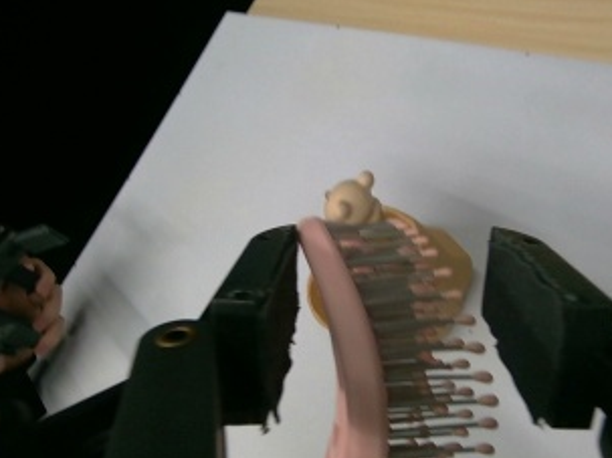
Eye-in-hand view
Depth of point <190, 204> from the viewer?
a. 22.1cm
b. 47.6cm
b. 47.6cm
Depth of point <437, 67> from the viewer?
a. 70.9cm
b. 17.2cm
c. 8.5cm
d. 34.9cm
d. 34.9cm
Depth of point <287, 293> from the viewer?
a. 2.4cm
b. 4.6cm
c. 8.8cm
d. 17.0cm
c. 8.8cm
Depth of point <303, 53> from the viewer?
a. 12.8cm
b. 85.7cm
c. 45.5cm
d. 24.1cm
c. 45.5cm
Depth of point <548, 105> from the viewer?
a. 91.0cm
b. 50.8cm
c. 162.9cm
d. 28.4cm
d. 28.4cm
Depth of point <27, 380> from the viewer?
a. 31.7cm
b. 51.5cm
b. 51.5cm
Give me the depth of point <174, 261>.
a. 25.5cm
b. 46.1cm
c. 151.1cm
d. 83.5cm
b. 46.1cm
